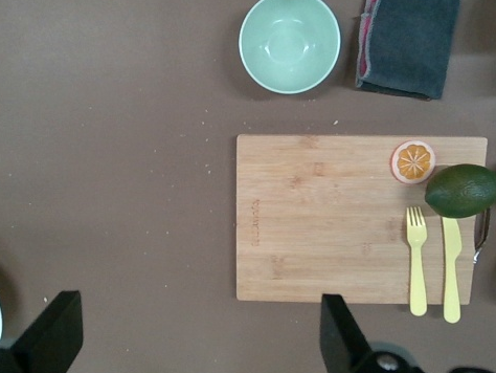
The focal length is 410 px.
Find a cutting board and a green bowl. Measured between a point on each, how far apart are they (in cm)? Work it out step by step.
Cutting board: pixel (320, 200), depth ≈ 54.9 cm
Green bowl: pixel (290, 34), depth ≈ 51.5 cm
Offset across the image ≈ 22.0 cm
Depth offset = 54.9 - 51.5 = 3.4 cm
Straight-line distance = √(offset across the image² + depth offset²) = √(22.0² + 3.4²) = 22.3 cm
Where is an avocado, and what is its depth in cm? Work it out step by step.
Position in the image: (460, 191)
Edges: (463, 163), (463, 217)
Size in pixels = 217 - 163 = 54 px
True size ≈ 6.5 cm
Depth = focal length × true size / size in pixels = 410 × 6.5 / 54 = 49.4 cm
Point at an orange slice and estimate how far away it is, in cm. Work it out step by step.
Position in the image: (413, 158)
Edges: (391, 162), (434, 162)
Size in pixels = 434 - 391 = 43 px
True size ≈ 5.6 cm
Depth = focal length × true size / size in pixels = 410 × 5.6 / 43 = 53.4 cm
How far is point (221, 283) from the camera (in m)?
0.593
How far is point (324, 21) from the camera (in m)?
0.481
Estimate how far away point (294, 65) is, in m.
0.521
